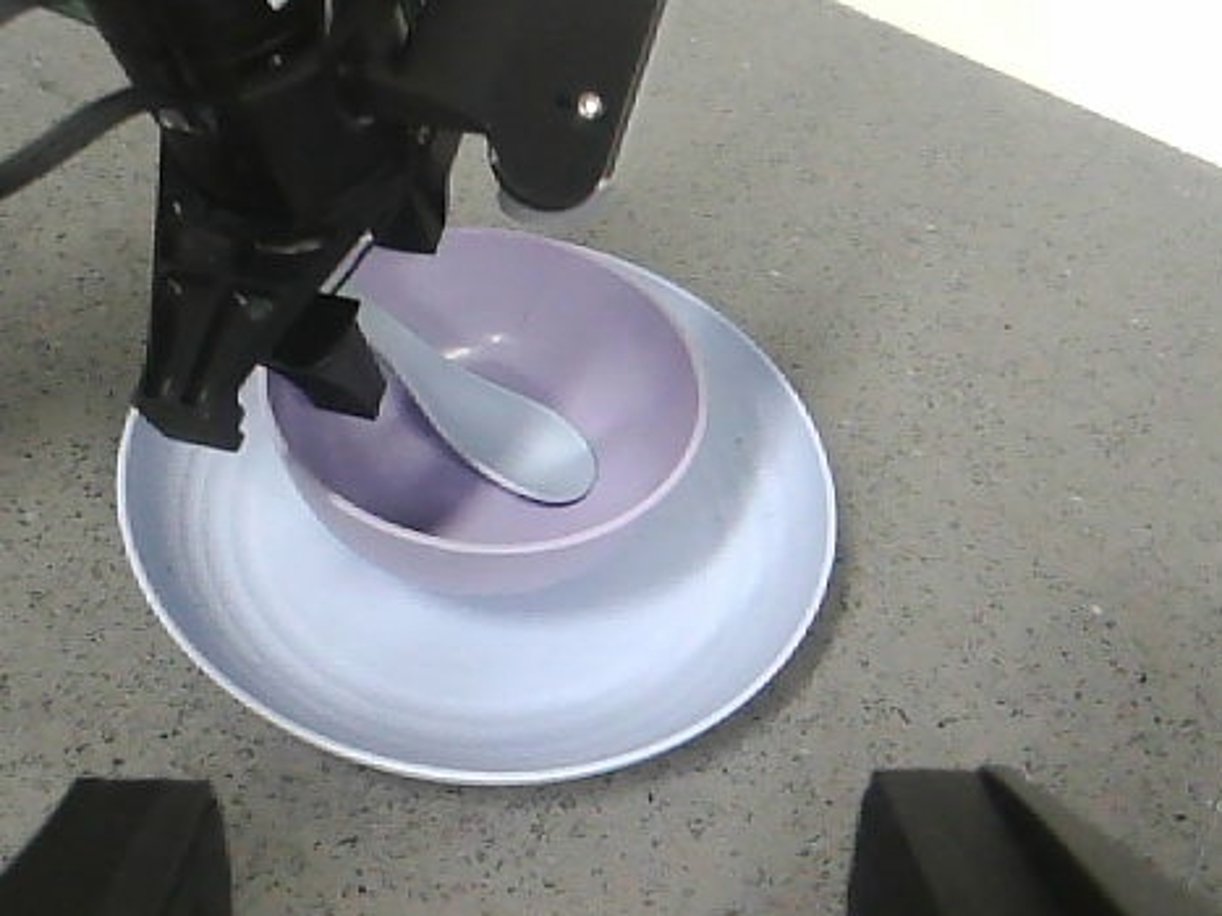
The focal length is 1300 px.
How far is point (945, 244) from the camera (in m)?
0.565
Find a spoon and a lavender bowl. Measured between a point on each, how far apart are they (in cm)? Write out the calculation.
Spoon: pixel (506, 433), depth ~ 43.2 cm
Lavender bowl: pixel (511, 302), depth ~ 44.7 cm
Offset across the image ~ 4.6 cm
Depth offset = 44.7 - 43.2 = 1.5 cm
Straight-line distance = sqrt(offset across the image**2 + depth offset**2) = sqrt(4.6**2 + 1.5**2) = 4.8 cm
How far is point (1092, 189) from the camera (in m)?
0.606
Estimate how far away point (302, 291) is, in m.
0.330
